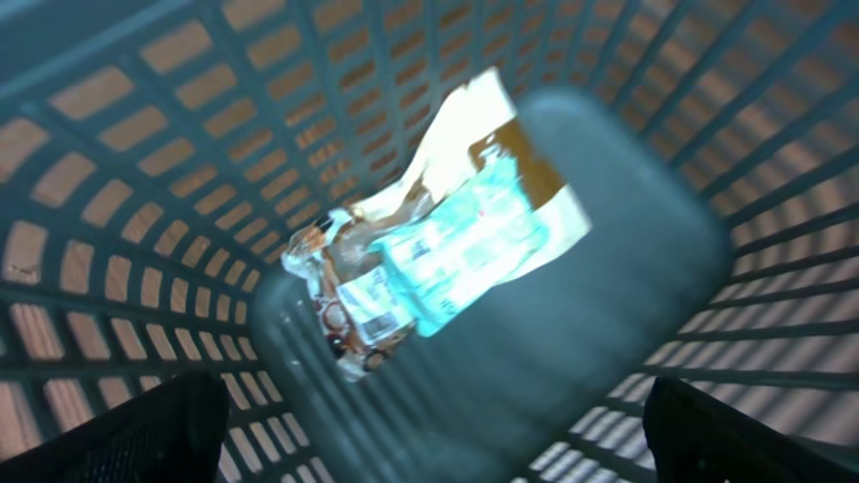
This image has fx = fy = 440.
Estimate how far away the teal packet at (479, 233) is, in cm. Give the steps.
Real size ≈ 11.6 cm
Endpoints: (396, 293), (527, 199)
Size in pixels = √((527 − 396)² + (293 − 199)²) = 161 px
Depth = focal length × real size / size in pixels = 440 × 11.6 / 161 = 31.7 cm
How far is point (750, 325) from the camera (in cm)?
25.7
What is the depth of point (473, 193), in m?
0.315
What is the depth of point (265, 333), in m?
0.337
